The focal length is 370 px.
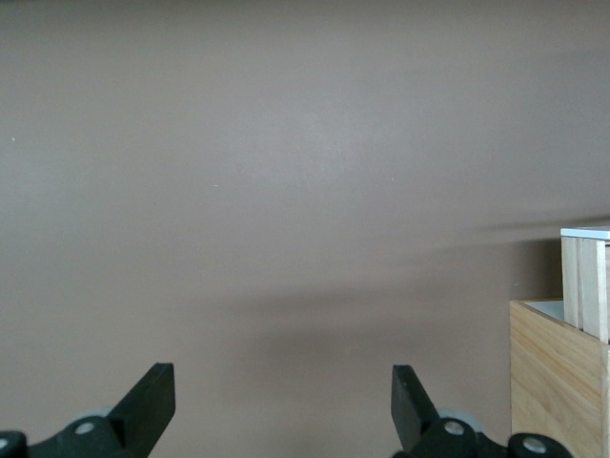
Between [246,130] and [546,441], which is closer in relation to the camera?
[546,441]

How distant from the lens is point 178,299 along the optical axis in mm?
604

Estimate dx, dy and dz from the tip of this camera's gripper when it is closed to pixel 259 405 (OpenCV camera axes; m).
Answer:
(-0.070, 0.227, 0.451)

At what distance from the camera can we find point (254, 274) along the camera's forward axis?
23.39 inches

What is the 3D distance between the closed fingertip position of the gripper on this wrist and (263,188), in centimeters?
44.0

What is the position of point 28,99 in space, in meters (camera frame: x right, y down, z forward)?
(-0.446, -0.212, 0.583)

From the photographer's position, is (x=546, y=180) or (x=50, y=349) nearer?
(x=546, y=180)

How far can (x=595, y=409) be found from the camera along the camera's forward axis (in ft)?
1.32

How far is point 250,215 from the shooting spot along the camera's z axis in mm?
585

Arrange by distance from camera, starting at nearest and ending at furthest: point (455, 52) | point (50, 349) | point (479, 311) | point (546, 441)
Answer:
point (546, 441), point (455, 52), point (479, 311), point (50, 349)

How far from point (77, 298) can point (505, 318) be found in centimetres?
70.0

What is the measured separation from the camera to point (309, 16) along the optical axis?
0.55 meters

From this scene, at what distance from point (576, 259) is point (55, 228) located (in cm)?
75.1

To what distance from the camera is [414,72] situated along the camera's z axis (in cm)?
55.2

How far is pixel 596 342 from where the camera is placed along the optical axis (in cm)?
39.5

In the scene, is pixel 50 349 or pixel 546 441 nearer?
pixel 546 441

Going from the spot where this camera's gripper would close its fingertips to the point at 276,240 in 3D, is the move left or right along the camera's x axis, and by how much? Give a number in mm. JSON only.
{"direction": "left", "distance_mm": 39}

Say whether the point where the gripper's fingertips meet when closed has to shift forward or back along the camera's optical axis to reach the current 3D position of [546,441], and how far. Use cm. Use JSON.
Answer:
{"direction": "back", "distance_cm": 6.9}

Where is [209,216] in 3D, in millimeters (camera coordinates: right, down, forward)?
(-157, -27, 588)

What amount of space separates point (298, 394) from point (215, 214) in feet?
1.07

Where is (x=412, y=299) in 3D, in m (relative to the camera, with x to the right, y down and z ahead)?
(0.165, 0.105, 0.586)

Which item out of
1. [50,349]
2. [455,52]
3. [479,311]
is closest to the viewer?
[455,52]

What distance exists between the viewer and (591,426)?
409 millimetres

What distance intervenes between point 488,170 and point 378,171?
167 millimetres

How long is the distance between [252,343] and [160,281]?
18.1cm

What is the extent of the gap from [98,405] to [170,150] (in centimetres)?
45.3

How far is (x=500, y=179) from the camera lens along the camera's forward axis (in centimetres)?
56.1
